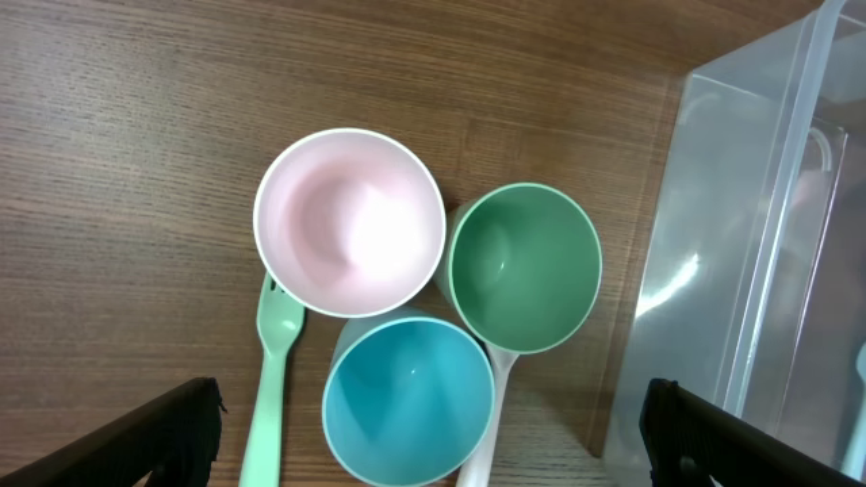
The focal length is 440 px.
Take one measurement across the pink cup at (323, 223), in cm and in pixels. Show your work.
Actual span: about 7.6 cm
Edges: (253, 223), (444, 223)
Apparent span = 444 - 253 = 191 px
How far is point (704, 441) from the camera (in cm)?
7.4
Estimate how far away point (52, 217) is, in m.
0.220
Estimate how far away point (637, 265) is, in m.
0.310
